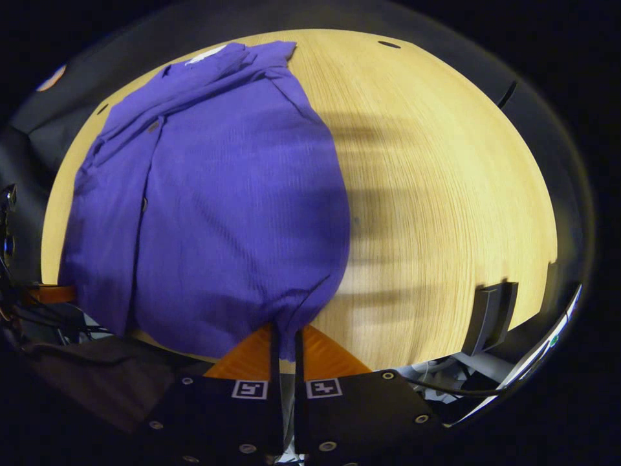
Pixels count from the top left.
The spot at pixel (x=444, y=314) vs the spot at pixel (x=197, y=111): is the first one farther from the camera? Reply YES or NO. -> NO
the spot at pixel (x=389, y=173) vs the spot at pixel (x=340, y=369), which is further away -> the spot at pixel (x=389, y=173)
Compute the depth of the spot at pixel (x=365, y=303) in camera coordinates. -> approximately 13.9 centimetres
